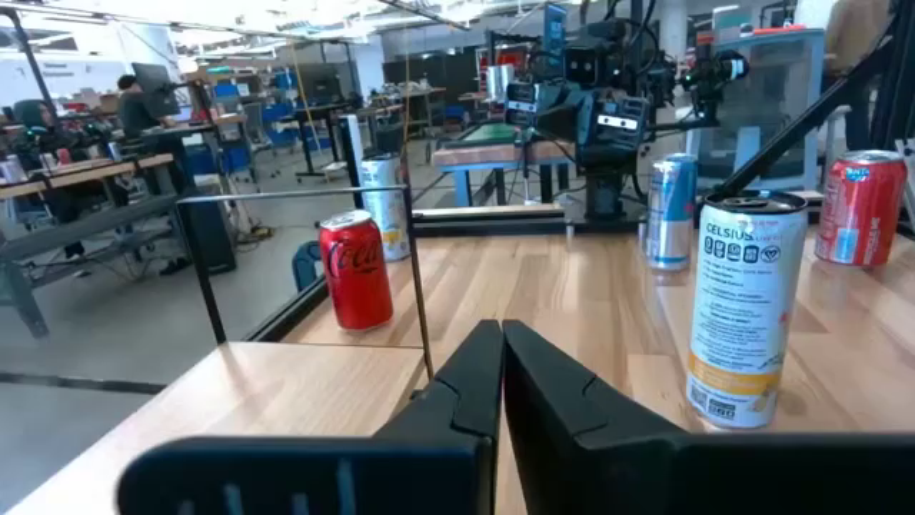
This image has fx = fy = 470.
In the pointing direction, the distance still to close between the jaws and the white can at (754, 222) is 16 cm.
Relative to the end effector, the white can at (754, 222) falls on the right.
